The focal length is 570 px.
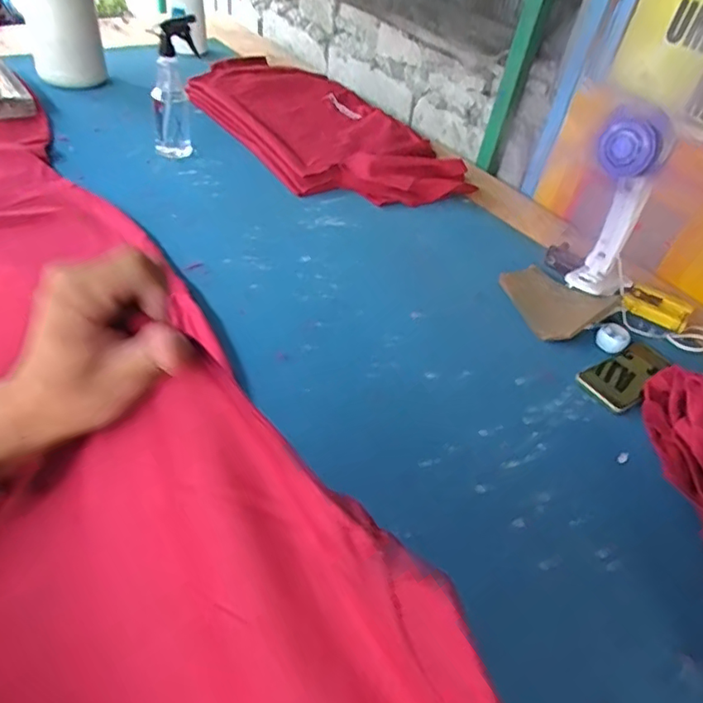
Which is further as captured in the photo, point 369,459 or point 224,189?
point 224,189

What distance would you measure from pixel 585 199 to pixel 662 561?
73.9 centimetres

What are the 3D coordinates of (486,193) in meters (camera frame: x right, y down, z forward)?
(0.276, -0.323, 1.155)

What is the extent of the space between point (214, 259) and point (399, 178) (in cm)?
42.1

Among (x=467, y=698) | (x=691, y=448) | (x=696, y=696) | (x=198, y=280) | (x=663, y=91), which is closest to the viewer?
(x=467, y=698)

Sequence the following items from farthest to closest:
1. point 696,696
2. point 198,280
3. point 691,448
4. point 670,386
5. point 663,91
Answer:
point 663,91, point 198,280, point 670,386, point 691,448, point 696,696

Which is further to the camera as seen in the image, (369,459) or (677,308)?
(677,308)

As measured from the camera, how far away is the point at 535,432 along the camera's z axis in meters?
0.71

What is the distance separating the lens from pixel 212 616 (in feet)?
0.73

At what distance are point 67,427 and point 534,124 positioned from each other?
132.2 centimetres

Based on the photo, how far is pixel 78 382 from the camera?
0.27 m

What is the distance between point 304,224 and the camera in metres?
1.00

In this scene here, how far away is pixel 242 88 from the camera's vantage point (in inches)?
53.34

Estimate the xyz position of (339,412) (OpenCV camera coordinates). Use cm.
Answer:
(-1.5, 7.6, 70.5)

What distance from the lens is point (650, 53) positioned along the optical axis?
3.296ft

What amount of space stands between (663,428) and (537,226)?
1.794 ft

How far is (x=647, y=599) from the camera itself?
0.57 m

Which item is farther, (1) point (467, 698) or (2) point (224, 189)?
(2) point (224, 189)

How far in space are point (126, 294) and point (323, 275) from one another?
2.079 ft

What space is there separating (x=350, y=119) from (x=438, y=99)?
319 mm

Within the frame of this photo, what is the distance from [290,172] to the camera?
108.7 cm

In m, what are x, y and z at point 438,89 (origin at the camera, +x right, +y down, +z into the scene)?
(0.226, -0.677, 1.464)

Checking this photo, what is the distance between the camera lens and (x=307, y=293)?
866 mm
